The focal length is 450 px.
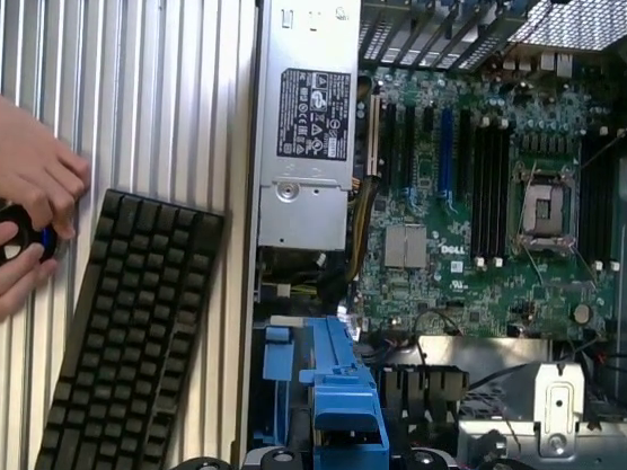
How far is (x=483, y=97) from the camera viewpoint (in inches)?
19.43

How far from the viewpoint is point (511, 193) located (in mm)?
491

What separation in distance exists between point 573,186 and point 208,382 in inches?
17.93

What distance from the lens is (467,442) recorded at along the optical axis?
1.263 ft

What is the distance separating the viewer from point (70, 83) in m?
0.475

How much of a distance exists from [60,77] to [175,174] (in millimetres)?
162

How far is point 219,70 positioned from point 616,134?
0.442 m

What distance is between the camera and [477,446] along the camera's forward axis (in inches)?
15.04

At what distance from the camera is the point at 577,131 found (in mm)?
502

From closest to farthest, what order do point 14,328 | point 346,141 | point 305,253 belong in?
point 346,141 → point 305,253 → point 14,328

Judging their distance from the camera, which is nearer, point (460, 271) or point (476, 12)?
point (476, 12)

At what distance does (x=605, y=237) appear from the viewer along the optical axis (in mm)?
498

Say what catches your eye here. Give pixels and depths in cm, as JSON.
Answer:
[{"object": "keyboard", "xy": [133, 348], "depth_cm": 43.3}]

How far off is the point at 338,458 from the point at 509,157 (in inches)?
18.27

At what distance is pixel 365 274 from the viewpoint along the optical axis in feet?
1.549

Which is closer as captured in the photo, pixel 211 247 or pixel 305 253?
pixel 305 253

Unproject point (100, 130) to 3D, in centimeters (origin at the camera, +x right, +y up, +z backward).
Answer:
(-22.8, 11.3, -47.5)

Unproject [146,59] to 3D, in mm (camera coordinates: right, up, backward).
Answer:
(-181, 190, -481)
